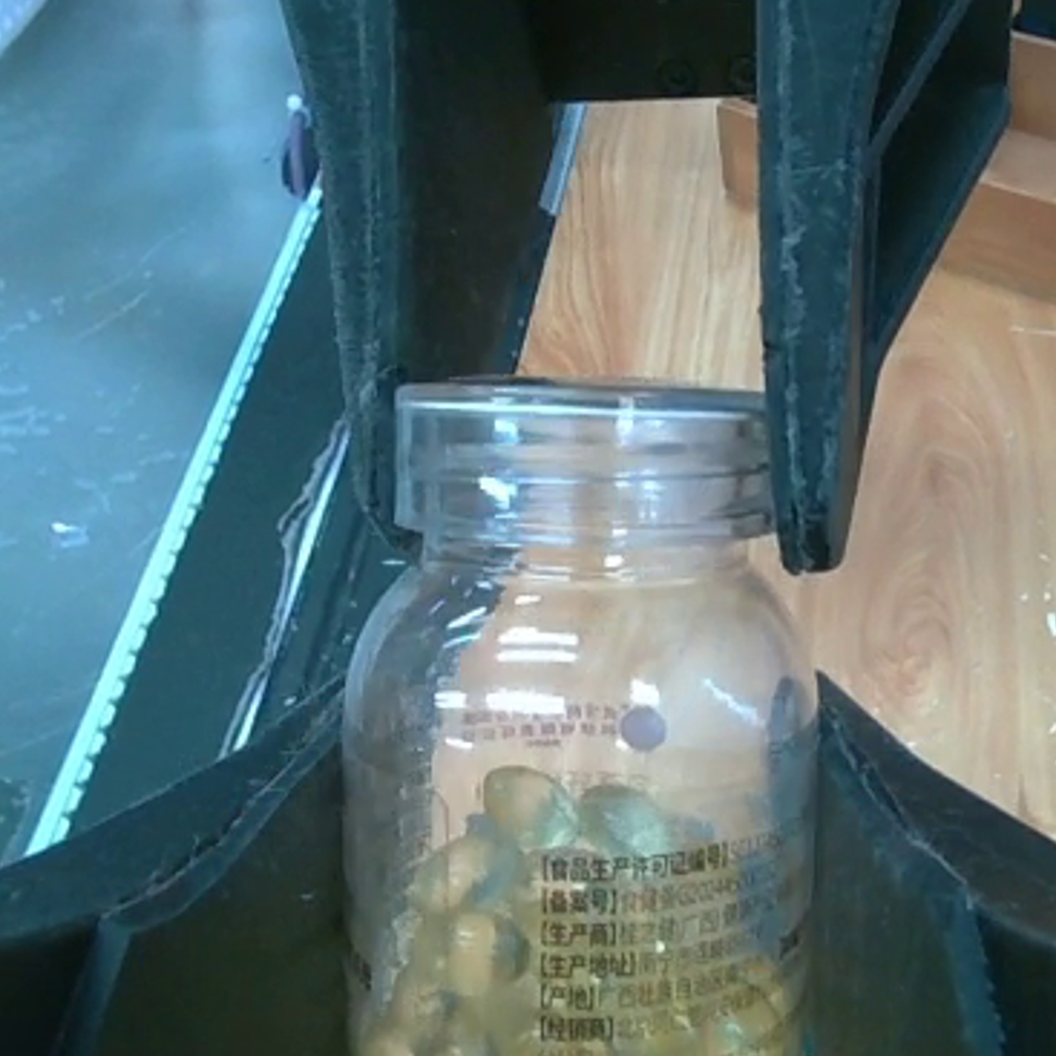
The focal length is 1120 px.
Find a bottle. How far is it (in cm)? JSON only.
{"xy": [582, 689], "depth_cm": 9.9}
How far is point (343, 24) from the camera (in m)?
0.108
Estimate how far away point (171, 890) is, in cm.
7.8
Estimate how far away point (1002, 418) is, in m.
0.426
